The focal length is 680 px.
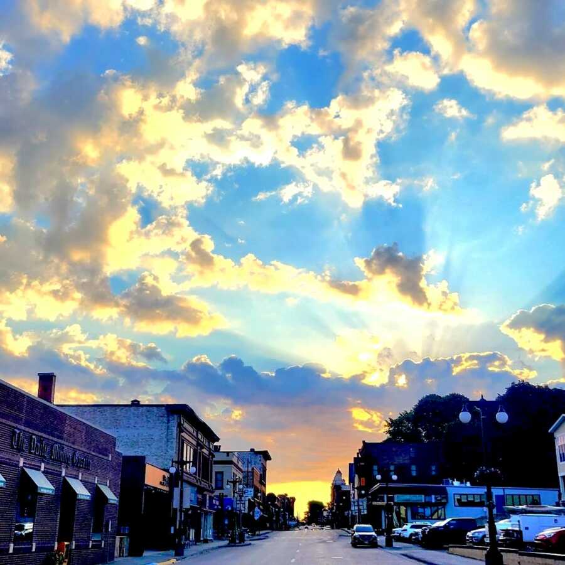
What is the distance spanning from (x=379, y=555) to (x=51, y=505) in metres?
22.0

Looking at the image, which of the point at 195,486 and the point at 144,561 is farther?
the point at 195,486

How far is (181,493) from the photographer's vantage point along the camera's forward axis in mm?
45062

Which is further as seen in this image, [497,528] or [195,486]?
[195,486]

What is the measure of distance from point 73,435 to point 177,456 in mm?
29276

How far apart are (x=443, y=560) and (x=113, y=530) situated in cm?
1693

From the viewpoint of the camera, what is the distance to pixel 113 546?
35.0 metres

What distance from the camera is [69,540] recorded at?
93.4 ft

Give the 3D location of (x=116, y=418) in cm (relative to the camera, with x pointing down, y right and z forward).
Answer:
(1170, -1430, 5812)

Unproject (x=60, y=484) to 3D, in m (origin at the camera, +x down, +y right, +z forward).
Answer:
(8.29, -9.12, 27.73)

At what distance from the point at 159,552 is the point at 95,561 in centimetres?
1603

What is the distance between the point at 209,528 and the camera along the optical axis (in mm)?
74750

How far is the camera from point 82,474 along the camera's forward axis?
99.6 feet

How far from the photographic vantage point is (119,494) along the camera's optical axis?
39.8 m

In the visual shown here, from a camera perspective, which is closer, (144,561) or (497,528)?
(144,561)

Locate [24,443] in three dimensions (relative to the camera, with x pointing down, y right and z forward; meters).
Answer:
(5.80, -9.30, 24.31)

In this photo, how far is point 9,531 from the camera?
911 inches

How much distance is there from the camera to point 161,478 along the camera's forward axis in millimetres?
51031

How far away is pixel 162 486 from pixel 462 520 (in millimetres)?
22448

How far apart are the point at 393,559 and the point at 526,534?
7088 millimetres

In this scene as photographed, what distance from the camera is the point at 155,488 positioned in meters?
48.8

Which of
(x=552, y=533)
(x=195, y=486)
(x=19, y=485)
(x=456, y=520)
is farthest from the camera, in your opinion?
(x=195, y=486)

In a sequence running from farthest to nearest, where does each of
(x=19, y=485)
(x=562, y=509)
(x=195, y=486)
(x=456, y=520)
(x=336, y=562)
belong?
(x=195, y=486) → (x=456, y=520) → (x=562, y=509) → (x=336, y=562) → (x=19, y=485)
